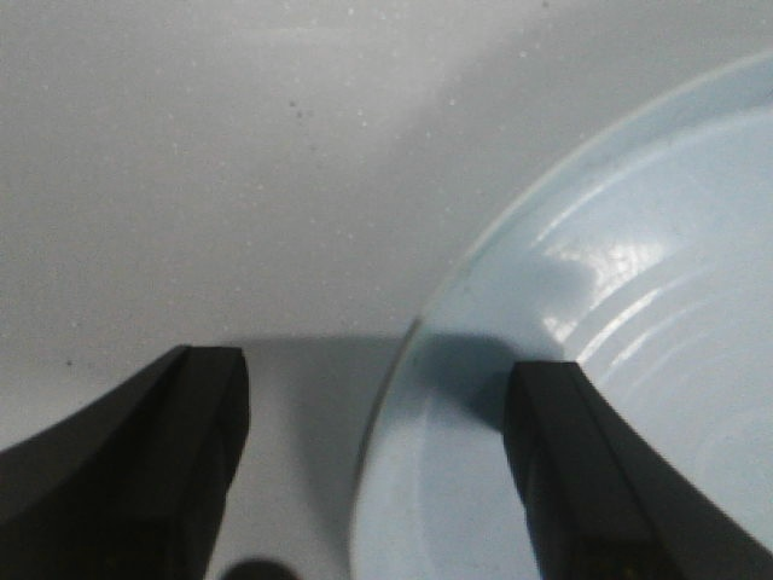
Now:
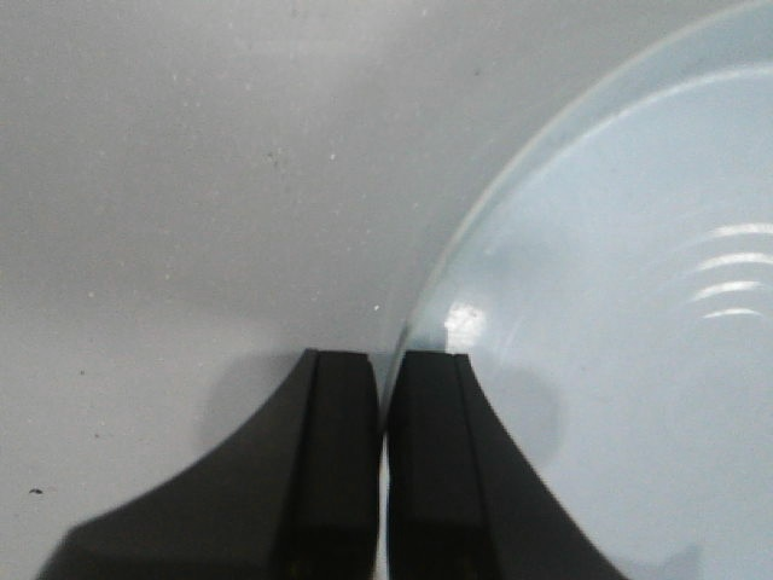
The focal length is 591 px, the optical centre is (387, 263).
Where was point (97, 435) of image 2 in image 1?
hidden
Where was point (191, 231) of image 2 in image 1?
[195, 194]
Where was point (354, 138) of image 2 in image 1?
[393, 80]
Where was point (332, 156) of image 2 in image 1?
[366, 102]
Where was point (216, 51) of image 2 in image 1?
out of view
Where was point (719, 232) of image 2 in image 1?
out of view
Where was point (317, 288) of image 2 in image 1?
[345, 265]
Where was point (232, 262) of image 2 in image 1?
[245, 233]
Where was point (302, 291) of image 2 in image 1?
[328, 269]
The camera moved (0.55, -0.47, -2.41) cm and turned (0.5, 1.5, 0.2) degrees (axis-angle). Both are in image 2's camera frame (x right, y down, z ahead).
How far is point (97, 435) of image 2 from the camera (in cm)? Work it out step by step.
In image 1: hidden, so can't triangulate
Depth ≈ 15.1 cm
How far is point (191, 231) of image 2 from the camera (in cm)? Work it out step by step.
In image 1: (195, 194)
Lens distortion: small
Without the rotation = (195, 194) rotated by (-0.5, -1.5, -0.2) degrees = (178, 199)
Shift in y = 199 − 231 = -32 px
Pixels from centre = 199 − 263 = -64 px
Depth = (focal length × move down − pixels from centre × move ahead) / shift = (591 × (-0.47) − (-64) × (-2.41)) / (-32) = (-277.77 − 154.24) / (-32) = -432.01 / (-32) = 13.5 cm
